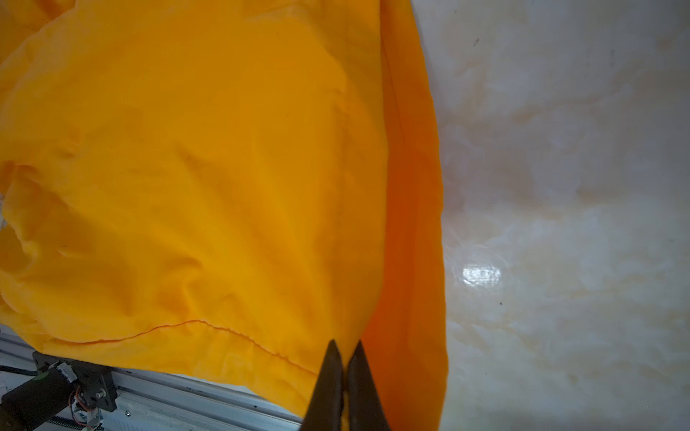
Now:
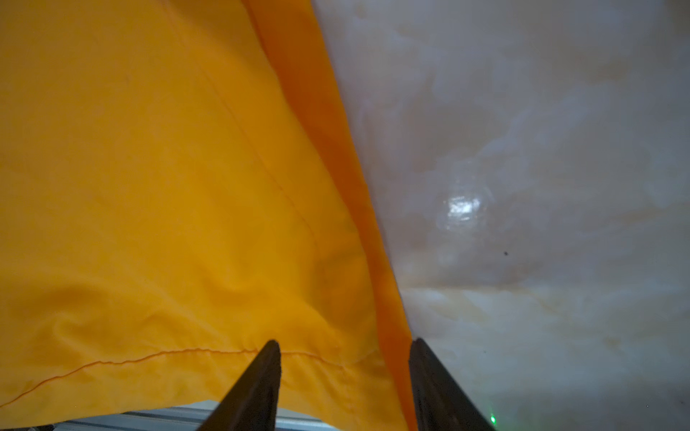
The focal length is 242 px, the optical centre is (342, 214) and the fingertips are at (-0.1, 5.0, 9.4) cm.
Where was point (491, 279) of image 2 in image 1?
[491, 319]
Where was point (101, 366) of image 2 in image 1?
[199, 324]
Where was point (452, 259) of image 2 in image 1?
[467, 302]
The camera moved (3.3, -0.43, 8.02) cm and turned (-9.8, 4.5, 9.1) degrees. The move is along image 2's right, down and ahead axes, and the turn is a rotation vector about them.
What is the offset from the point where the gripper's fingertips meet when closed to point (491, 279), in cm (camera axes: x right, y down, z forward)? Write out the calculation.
In image 1: (491, 319)
Lens distortion: small, but non-square pixels can throw off triangulation
Depth ~ 10.7 cm
Right of the camera ~ 6.6 cm
Down from the camera ~ 2.7 cm
Offset = (right, down, depth) - fingertips = (6.6, 2.7, 10.7) - (-0.1, 5.0, 9.4) = (6.7, -2.3, 1.3) cm
Would closing now pinch that exact spot? no
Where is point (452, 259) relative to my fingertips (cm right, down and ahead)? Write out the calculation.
In image 1: (467, 302)
Lens distortion: small, but non-square pixels can throw off triangulation
Depth ~ 10.6 cm
Right of the camera ~ 4.8 cm
Down from the camera ~ 1.8 cm
Offset = (right, down, depth) - fingertips = (4.8, 1.8, 10.6) - (-0.1, 5.0, 9.4) = (4.9, -3.2, 1.2) cm
Would closing now pinch that exact spot? no
